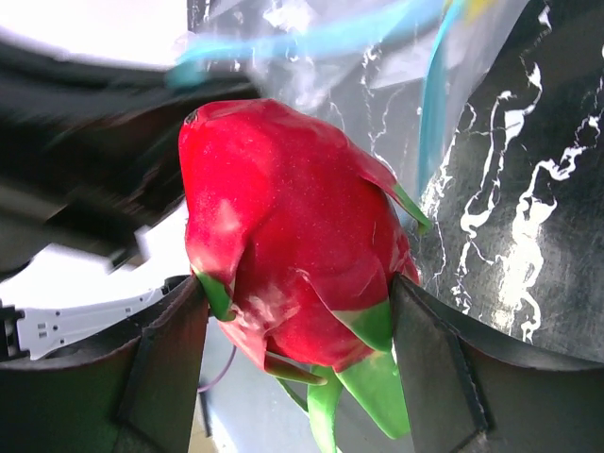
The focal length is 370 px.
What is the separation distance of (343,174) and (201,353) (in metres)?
0.075

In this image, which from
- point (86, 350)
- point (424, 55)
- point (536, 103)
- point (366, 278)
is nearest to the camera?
point (86, 350)

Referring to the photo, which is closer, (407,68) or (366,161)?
(366,161)

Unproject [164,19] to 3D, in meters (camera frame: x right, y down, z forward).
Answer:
(-0.285, -0.426, 0.738)

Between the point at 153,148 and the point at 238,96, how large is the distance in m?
0.045

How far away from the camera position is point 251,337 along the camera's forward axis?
0.134 metres

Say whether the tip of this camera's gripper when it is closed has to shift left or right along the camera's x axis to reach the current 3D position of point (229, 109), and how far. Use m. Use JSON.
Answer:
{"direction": "left", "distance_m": 0.026}

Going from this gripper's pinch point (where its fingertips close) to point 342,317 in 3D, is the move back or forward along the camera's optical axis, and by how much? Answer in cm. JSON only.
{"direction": "back", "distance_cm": 2.6}

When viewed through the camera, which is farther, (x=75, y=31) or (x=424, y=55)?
(x=75, y=31)

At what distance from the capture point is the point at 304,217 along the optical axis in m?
0.122

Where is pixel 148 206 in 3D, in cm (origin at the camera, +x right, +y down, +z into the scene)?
(-7.6, -1.2, 17.7)

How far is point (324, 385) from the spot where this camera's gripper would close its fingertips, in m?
0.055

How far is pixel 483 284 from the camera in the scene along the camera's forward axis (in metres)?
0.281

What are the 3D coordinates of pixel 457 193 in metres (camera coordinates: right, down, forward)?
(0.119, -0.029, 0.290)

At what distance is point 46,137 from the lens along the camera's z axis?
0.128 m

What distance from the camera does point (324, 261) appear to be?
0.399 feet

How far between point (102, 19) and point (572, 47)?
76.9 centimetres

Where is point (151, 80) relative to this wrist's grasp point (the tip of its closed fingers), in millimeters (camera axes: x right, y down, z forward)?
(-63, -82, 5)

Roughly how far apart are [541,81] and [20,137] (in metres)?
0.274

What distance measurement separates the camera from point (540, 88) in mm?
231

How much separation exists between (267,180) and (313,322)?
0.050 meters

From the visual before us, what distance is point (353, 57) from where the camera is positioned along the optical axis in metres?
0.362

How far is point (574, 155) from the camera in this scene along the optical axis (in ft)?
0.724

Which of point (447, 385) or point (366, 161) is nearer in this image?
point (447, 385)

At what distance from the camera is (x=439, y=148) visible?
0.975 feet

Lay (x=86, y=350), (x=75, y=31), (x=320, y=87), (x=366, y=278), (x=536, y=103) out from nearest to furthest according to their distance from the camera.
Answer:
1. (x=86, y=350)
2. (x=366, y=278)
3. (x=536, y=103)
4. (x=320, y=87)
5. (x=75, y=31)

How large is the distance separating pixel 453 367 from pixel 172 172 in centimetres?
14.9
